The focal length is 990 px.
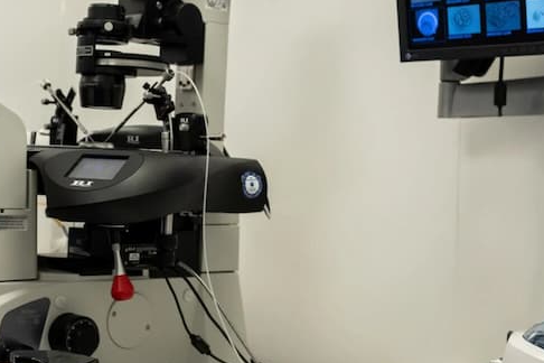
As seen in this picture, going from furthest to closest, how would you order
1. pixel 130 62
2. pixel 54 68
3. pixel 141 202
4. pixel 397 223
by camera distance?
pixel 54 68
pixel 397 223
pixel 130 62
pixel 141 202

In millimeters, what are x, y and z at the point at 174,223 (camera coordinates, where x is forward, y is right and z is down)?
(1445, -143, 61)

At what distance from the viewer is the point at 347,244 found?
6.23 ft

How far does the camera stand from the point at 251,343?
2067 millimetres

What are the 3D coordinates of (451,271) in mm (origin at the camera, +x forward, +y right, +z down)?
(1739, 306, 153)

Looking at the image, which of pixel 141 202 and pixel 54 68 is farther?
pixel 54 68

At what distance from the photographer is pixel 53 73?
9.25ft

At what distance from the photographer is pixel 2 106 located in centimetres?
132

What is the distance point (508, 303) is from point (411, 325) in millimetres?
208

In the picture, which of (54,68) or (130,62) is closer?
(130,62)

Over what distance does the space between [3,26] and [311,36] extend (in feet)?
4.35

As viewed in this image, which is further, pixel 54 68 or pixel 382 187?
pixel 54 68

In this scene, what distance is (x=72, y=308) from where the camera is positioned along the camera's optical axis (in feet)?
4.37

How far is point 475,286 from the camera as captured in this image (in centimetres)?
171

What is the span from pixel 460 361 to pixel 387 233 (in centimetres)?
26

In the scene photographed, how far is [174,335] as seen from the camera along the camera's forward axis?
4.76ft

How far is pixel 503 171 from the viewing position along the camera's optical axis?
166cm

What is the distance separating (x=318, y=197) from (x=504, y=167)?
408 mm

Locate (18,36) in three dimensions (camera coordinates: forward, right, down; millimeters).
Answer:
(2895, -756, -432)

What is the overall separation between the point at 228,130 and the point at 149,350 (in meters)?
0.81

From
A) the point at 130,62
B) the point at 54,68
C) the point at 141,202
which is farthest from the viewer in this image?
the point at 54,68

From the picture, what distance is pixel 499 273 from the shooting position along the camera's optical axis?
1.67 m

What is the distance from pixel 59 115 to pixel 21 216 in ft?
0.93
